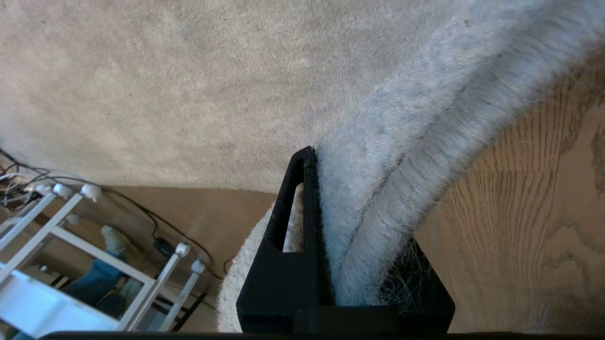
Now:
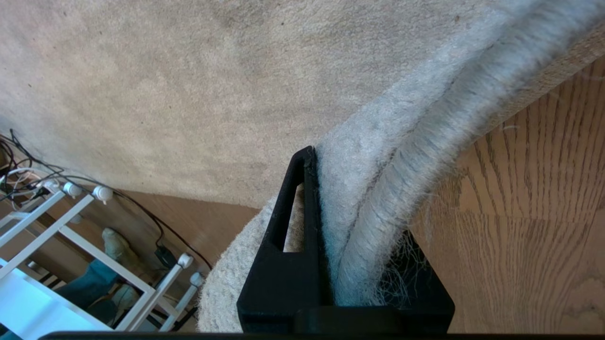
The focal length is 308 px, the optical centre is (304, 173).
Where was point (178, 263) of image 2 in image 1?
[176, 252]
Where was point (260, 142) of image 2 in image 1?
[223, 121]
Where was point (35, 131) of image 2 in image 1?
[12, 135]
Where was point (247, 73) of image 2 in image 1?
[194, 48]
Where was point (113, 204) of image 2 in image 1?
[104, 201]
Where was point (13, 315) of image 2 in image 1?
[25, 317]
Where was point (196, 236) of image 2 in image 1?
[189, 225]
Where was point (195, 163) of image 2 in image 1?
[168, 150]
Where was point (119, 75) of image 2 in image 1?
[74, 67]
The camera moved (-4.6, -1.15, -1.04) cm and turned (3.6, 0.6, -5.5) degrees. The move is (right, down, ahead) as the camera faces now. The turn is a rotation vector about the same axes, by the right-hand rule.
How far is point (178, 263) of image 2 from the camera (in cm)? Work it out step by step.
In image 1: (176, 252)
Lens distortion: small
Corrected for the turn = (176, 252) rotated by (-3.6, -0.6, 5.5) degrees = (162, 260)
Parallax in x = 162 − 178 = -16 px
Pixels from centre = 162 − 304 = -142 px
Depth = (focal length × move right − pixels from centre × move ahead) ÷ parallax = (308 × (-4.6) − (-142) × (-1.04)) ÷ (-16) = (-1416.8 − 147.68) ÷ (-16) = -1564.48 ÷ (-16) = 97.8 cm
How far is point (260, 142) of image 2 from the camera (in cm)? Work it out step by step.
In image 1: (223, 121)
Lens distortion: small
Corrected for the turn = (223, 121) rotated by (-3.6, -0.6, 5.5) degrees = (225, 133)
Parallax in x = 225 − 260 = -35 px
Pixels from centre = 225 − 304 = -79 px
Depth = (focal length × move right − pixels from centre × move ahead) ÷ parallax = (308 × (-4.6) − (-79) × (-1.04)) ÷ (-35) = (-1416.8 − 82.16) ÷ (-35) = -1498.96 ÷ (-35) = 42.8 cm
